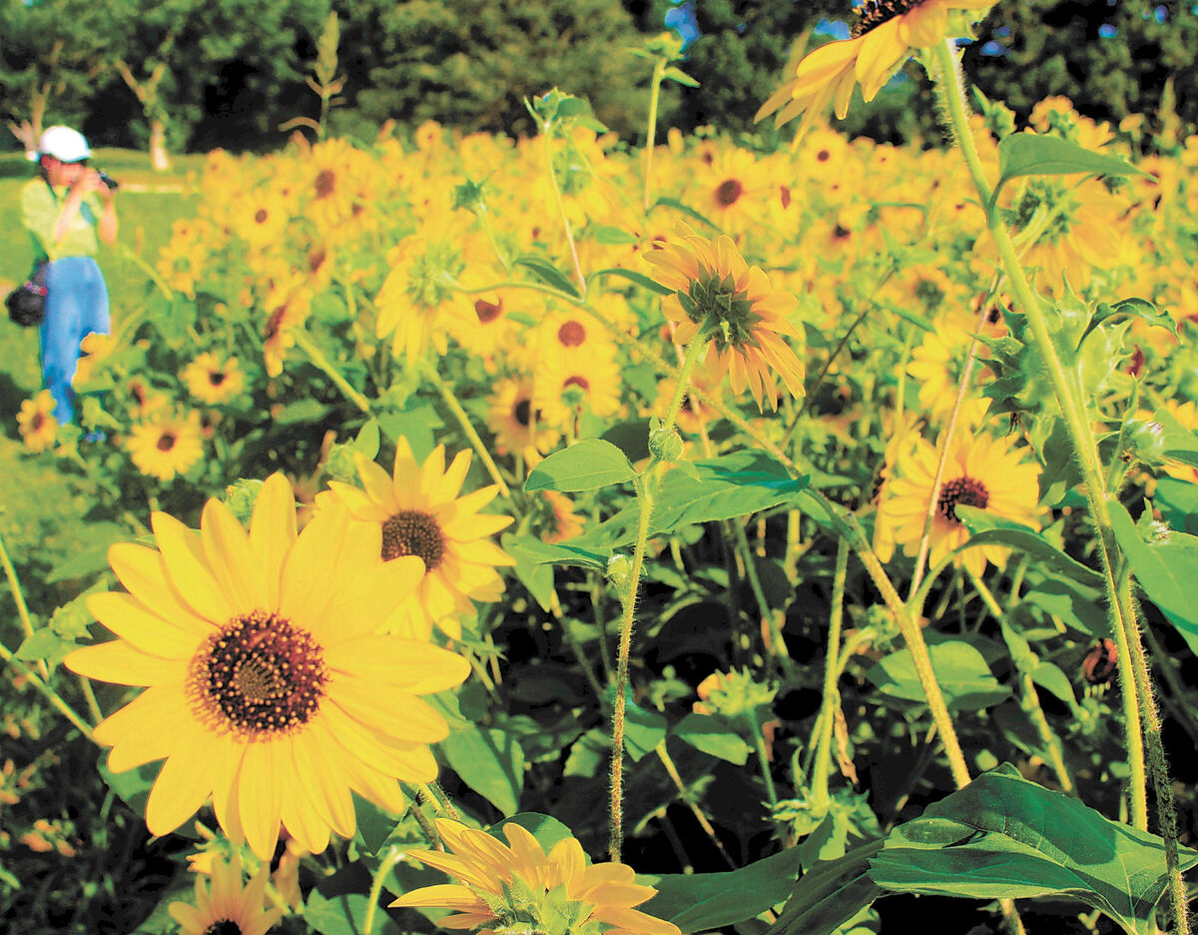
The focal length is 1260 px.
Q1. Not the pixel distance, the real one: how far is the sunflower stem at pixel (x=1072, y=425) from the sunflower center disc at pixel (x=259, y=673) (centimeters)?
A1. about 24.8 cm

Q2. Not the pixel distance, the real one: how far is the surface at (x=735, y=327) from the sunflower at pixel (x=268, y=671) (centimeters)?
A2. about 20.5 cm

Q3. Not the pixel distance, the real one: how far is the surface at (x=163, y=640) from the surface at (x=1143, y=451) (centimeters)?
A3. about 29.6 cm

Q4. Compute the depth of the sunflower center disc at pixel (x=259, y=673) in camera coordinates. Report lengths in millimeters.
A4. about 373 mm

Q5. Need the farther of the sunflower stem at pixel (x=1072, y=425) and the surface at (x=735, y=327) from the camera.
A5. the surface at (x=735, y=327)

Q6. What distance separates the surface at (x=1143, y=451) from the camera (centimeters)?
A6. about 36.9 cm

